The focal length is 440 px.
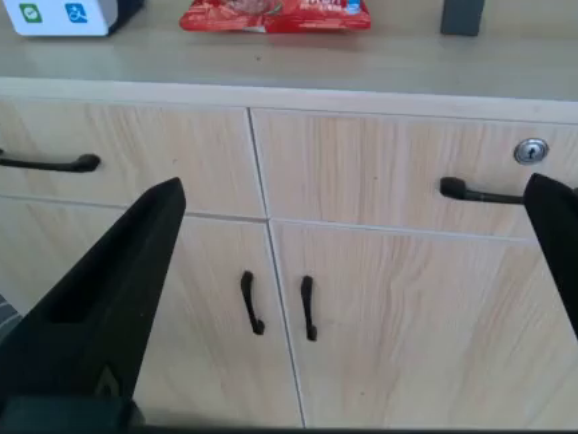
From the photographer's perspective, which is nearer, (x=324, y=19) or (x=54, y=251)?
(x=324, y=19)

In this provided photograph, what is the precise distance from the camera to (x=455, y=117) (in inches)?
13.06

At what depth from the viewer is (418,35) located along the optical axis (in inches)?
14.74

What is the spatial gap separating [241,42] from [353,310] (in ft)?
1.117

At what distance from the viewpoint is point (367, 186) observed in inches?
15.75

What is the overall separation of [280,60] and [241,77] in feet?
0.120

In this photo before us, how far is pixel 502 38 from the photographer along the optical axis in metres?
0.360

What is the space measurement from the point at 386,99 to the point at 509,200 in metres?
0.139

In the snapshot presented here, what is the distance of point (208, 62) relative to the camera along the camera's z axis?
1.222ft

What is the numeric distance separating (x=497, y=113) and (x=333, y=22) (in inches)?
6.41

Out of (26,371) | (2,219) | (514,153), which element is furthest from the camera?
(2,219)

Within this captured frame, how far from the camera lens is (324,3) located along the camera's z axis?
0.376 meters

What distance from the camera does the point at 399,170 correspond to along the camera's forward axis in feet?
1.242

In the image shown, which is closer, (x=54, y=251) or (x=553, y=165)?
(x=553, y=165)

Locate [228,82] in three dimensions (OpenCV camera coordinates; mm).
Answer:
(-48, -108, 354)

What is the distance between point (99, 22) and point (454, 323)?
50.9 cm

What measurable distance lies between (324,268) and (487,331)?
0.746 ft

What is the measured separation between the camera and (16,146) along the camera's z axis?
45.2cm

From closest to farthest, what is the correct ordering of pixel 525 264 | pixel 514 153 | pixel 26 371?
1. pixel 26 371
2. pixel 514 153
3. pixel 525 264

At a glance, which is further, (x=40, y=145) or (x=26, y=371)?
(x=40, y=145)

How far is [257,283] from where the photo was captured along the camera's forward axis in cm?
54.6

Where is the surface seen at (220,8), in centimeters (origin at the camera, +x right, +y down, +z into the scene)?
(-6.1, -18.9, 39.6)

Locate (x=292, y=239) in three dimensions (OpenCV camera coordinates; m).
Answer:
(0.005, 0.024, 0.475)
